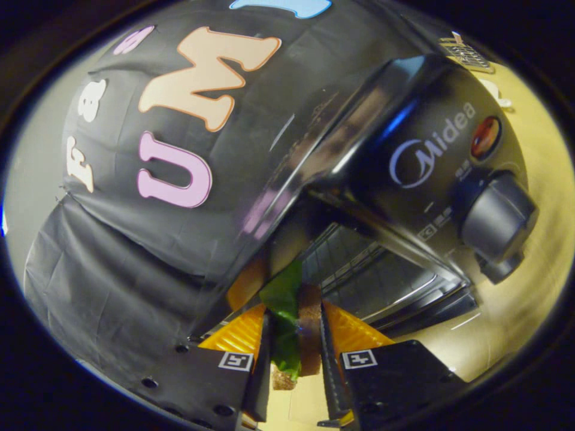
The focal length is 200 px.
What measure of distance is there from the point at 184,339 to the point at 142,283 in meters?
0.321

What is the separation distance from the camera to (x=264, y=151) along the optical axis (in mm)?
527

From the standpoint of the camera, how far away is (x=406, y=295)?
148mm

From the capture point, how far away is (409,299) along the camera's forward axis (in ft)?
0.469

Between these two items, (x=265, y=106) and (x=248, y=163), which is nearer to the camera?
(x=265, y=106)

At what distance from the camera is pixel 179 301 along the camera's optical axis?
0.661 meters

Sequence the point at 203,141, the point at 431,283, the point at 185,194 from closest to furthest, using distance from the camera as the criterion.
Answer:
the point at 431,283, the point at 203,141, the point at 185,194

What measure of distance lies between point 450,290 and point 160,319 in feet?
2.938

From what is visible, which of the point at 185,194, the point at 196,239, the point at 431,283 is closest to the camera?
the point at 431,283

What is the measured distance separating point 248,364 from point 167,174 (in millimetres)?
684

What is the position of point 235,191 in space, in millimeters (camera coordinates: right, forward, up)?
(-170, 617, 88)

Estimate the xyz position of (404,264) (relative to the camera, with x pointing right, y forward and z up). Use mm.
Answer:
(122, 173, -58)

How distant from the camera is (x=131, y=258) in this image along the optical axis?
660 mm

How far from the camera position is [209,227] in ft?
2.319

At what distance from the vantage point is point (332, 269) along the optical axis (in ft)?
0.879

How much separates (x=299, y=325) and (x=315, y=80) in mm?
555

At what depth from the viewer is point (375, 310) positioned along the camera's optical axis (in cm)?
17.1

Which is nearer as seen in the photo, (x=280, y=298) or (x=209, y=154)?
(x=280, y=298)

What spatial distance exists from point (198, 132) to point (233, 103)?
137 mm

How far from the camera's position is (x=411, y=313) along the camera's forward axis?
13.3 cm

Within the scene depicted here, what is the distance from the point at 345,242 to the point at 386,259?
0.080 metres

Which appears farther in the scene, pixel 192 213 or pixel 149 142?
pixel 192 213

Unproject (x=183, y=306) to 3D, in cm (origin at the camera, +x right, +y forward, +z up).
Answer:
(-44.3, 65.6, -42.7)
